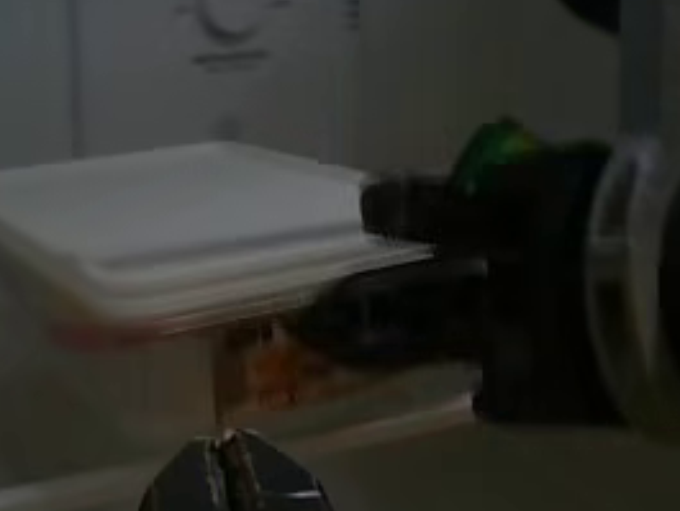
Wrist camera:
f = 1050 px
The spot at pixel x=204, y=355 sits 289 millimetres from the camera.
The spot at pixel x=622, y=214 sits 223 millimetres from the camera.
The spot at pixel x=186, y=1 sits 512 millimetres from the camera.
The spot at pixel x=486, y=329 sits 249 millimetres from the camera.
